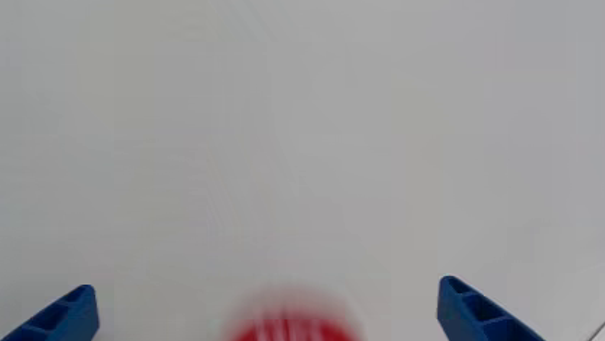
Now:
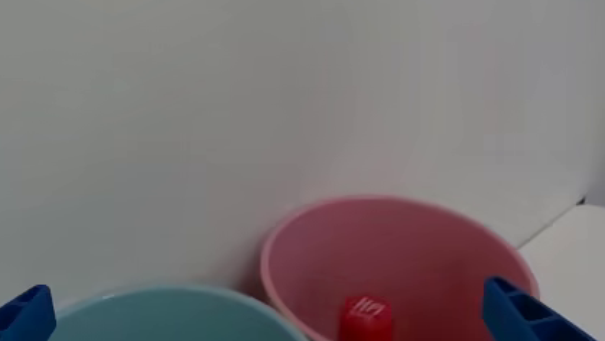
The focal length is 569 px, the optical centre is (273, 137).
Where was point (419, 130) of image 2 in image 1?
[377, 339]
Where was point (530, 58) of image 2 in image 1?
[570, 158]
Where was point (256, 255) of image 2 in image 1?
out of view
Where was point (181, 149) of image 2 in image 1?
out of view
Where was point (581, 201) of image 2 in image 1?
out of view
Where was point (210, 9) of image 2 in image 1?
out of view
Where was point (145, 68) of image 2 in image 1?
out of view
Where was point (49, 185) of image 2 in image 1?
out of view
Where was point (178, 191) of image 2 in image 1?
out of view
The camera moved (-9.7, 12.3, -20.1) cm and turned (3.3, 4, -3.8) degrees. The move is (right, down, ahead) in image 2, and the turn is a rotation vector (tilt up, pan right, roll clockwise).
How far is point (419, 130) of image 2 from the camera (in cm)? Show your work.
Match in image 1: (377, 339)
Lens distortion: small
Without the rotation = (377, 339) rotated by (-3.3, -4, 3.8) degrees = (323, 380)
Disparity in y = 380 − 130 = 250 px
Pixels from centre = 380 − 137 = 243 px
Depth = (focal length × move down − pixels from centre × move ahead) ÷ disparity = (569 × 12.3 − 243 × (-20.1)) ÷ 250 = (6998.7 − (-4884.3)) ÷ 250 = 11883 ÷ 250 = 47.5 cm
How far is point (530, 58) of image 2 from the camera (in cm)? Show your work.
Match in image 1: (570, 158)
Lens distortion: small
Without the rotation = (570, 158) rotated by (-3.3, -4, 3.8) degrees = (519, 208)
Disparity in y = 208 − 58 = 150 px
Pixels from centre = 208 − 137 = 71 px
Depth = (focal length × move down − pixels from centre × move ahead) ÷ disparity = (569 × 12.3 − 71 × (-20.1)) ÷ 150 = (6998.7 − (-1427.1)) ÷ 150 = 8425.8 ÷ 150 = 56.2 cm
